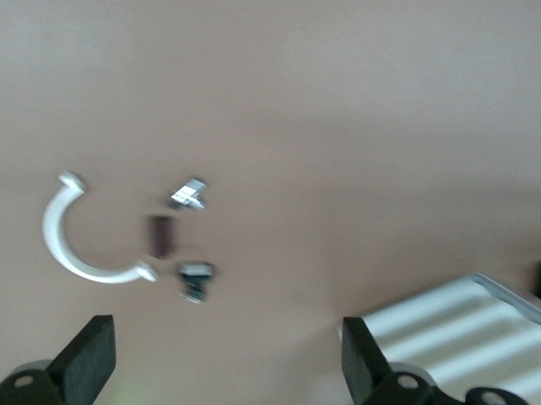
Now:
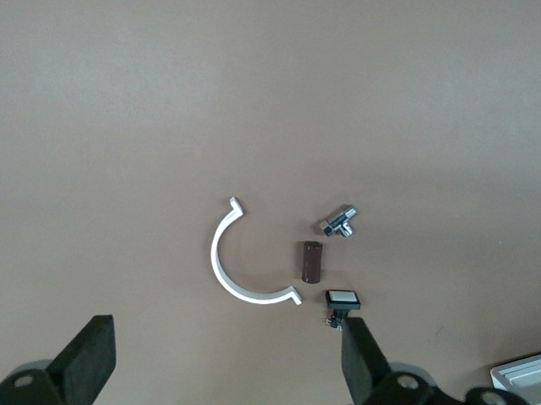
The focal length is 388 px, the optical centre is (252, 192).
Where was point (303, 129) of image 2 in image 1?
[142, 97]
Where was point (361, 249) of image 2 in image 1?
[214, 221]
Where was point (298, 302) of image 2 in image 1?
[152, 278]
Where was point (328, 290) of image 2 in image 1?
[183, 264]
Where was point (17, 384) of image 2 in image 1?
on the gripper
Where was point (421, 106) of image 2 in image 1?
[266, 73]
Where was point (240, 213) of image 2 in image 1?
[79, 191]
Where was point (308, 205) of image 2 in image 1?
[155, 179]
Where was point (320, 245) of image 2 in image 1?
[171, 220]
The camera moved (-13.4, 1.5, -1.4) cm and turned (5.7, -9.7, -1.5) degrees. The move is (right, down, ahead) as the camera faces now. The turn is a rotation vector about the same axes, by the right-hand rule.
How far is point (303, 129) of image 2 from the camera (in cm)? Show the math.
Match in image 1: (142, 97)
Lens distortion: small
With the camera's turn undone = (142, 97) rotated by (-5.7, 9.7, 1.5) degrees = (214, 138)
Parallax in x = 214 - 303 = -89 px
Pixels from centre = 214 - 252 = -38 px
Depth = (focal length * move right - pixels from centre * move ahead) / parallax = (388 * (-13.4) - (-38) * (-1.4)) / (-89) = (-5199.2 - 53.2) / (-89) = -5252.4 / (-89) = 59.0 cm
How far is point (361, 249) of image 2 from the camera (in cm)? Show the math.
Match in image 1: (214, 221)
Lens distortion: small
With the camera's turn undone = (214, 221) rotated by (-5.7, 9.7, 1.5) degrees = (279, 260)
Parallax in x = 279 - 361 = -82 px
Pixels from centre = 279 - 252 = 27 px
Depth = (focal length * move right - pixels from centre * move ahead) / parallax = (388 * (-13.4) - 27 * (-1.4)) / (-82) = (-5199.2 - (-37.8)) / (-82) = -5161.4 / (-82) = 62.9 cm
